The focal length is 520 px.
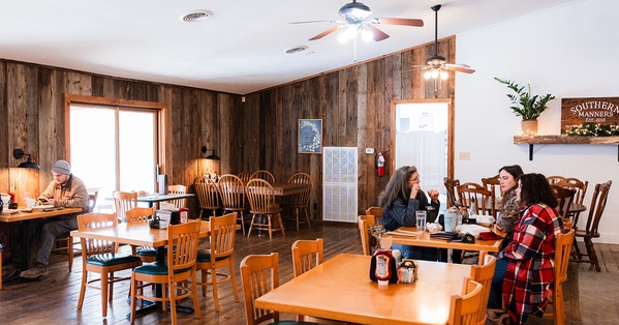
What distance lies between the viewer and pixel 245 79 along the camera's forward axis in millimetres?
8626

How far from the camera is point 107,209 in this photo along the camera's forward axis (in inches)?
285

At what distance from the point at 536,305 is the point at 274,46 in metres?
4.57

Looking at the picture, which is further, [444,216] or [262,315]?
[444,216]

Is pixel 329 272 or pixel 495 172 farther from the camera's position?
pixel 495 172

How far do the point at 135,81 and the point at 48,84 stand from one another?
1.48 metres

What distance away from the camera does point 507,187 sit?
4.53 m

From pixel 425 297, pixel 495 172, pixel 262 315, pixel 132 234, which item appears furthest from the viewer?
pixel 495 172

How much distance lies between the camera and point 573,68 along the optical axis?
25.2 feet

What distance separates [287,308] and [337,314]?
0.23m

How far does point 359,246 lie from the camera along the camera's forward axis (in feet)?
23.8

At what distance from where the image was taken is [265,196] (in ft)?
25.8

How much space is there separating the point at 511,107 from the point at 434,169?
1.53 metres

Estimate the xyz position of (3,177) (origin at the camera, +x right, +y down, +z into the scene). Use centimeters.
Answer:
(-341, 17, 571)

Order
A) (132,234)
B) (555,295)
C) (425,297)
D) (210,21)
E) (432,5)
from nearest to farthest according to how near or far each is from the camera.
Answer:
1. (425,297)
2. (555,295)
3. (132,234)
4. (210,21)
5. (432,5)

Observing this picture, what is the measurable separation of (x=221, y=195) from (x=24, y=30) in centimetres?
413

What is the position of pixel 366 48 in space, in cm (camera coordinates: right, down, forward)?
(88, -177, 807)

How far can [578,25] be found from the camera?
7.62 meters

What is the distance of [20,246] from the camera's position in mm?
5560

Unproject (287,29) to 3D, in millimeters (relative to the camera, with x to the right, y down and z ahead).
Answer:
(-257, -1564, 6108)

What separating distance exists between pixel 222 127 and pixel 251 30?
12.3ft

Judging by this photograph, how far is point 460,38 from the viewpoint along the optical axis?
8.40m
